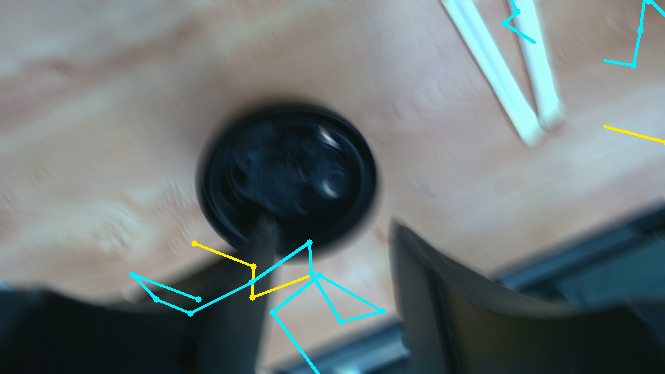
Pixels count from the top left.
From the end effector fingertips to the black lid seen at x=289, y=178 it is 4.8 centimetres.
